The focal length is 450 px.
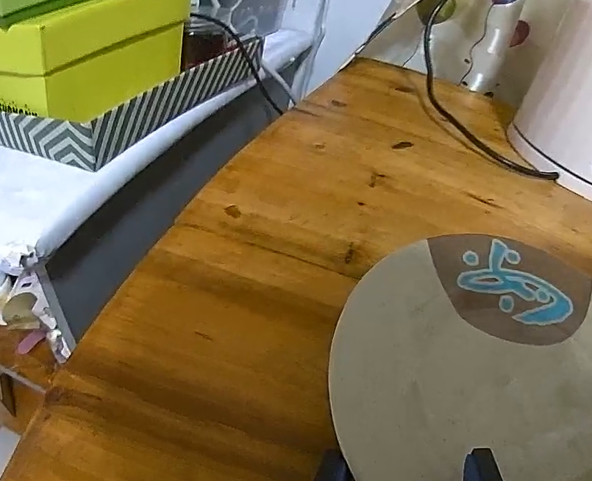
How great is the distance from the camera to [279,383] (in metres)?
0.18

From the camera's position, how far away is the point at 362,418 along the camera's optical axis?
115mm

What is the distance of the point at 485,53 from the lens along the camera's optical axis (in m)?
0.48

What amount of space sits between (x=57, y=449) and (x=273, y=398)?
9.3 cm

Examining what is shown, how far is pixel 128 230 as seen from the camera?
352 mm

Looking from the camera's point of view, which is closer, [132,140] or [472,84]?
[132,140]

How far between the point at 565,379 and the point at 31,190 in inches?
12.72

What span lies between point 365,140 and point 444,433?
0.26 metres

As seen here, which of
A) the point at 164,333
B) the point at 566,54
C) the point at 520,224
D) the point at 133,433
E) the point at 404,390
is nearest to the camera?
the point at 404,390

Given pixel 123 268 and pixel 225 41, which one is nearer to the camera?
pixel 123 268

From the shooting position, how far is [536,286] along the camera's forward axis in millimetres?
167

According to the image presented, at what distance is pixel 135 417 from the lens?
161mm

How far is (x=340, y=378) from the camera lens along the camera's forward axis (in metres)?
0.12

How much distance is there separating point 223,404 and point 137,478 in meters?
0.05

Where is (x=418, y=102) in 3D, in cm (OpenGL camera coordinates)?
(11.4, 14.2, -42.9)

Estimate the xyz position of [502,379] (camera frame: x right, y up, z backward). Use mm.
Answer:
(71, -47, -140)

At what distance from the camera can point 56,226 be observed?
0.25 metres

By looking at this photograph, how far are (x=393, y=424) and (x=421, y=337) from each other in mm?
37

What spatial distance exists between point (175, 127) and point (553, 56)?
1.059 ft

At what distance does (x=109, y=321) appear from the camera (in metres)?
0.20

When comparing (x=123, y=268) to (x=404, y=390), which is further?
(x=123, y=268)

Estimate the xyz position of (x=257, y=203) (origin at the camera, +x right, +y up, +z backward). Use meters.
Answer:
(-0.023, 0.022, -0.268)

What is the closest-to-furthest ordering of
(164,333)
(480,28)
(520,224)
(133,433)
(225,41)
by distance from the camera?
(133,433), (164,333), (520,224), (225,41), (480,28)
